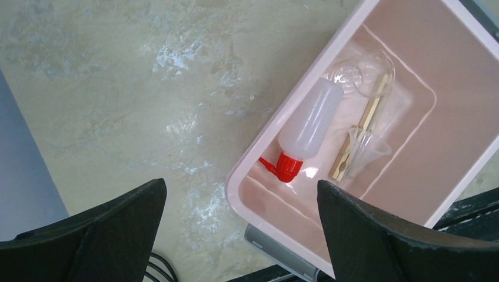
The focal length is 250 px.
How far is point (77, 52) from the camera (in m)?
0.338
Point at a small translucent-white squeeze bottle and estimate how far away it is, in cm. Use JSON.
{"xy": [302, 134], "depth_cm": 33.8}
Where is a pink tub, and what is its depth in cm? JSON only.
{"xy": [441, 48], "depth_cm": 28.8}
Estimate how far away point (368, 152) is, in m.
0.398
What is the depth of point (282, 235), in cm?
25.4
